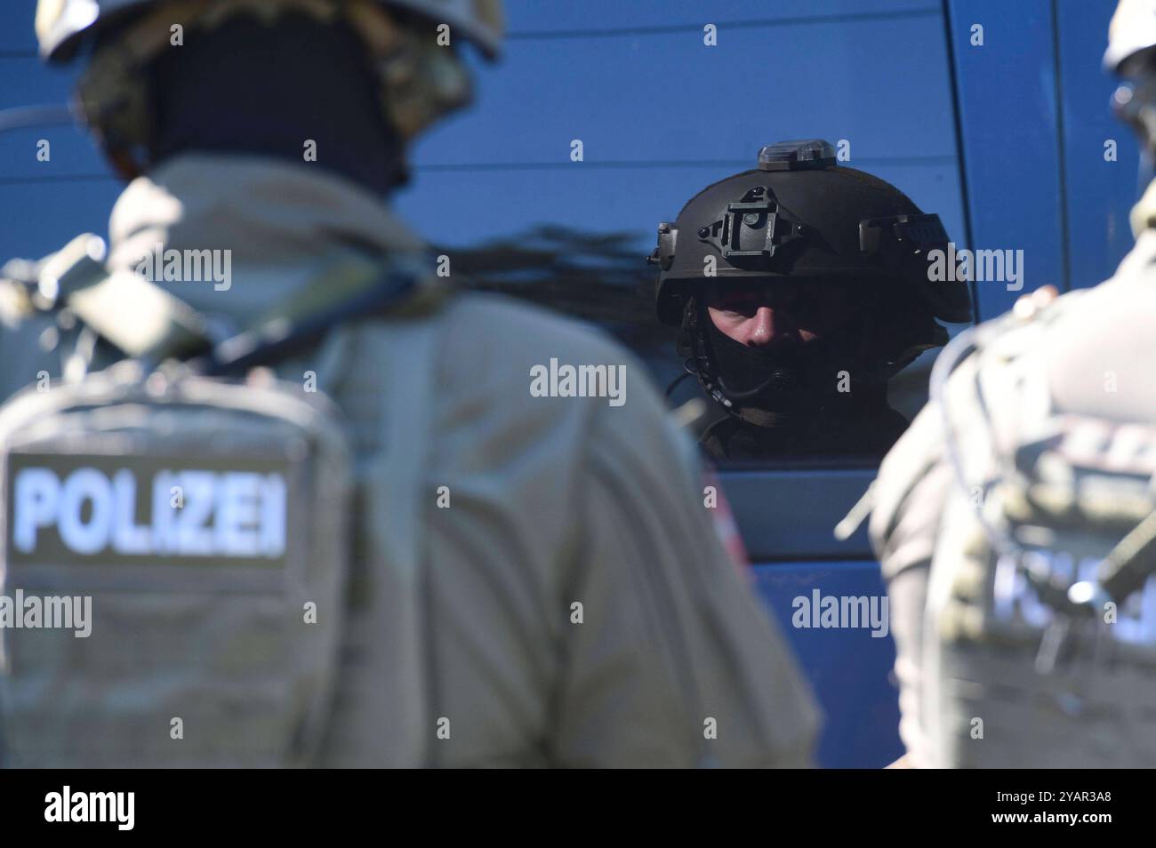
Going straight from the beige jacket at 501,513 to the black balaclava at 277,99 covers 0.3 metres.
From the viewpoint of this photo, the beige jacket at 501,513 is 1.6 metres away.
